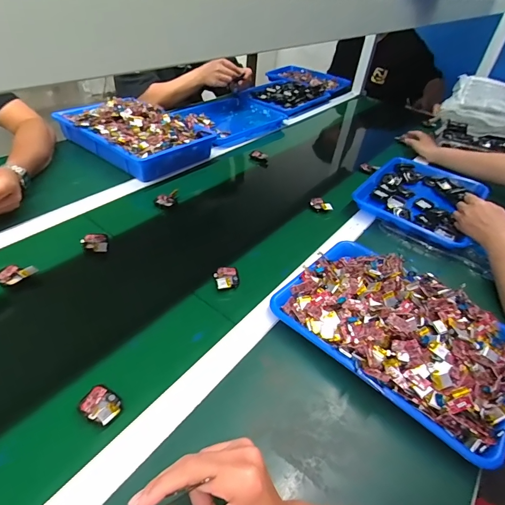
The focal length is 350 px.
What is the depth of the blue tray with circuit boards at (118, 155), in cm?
91.2
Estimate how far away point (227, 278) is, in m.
0.584
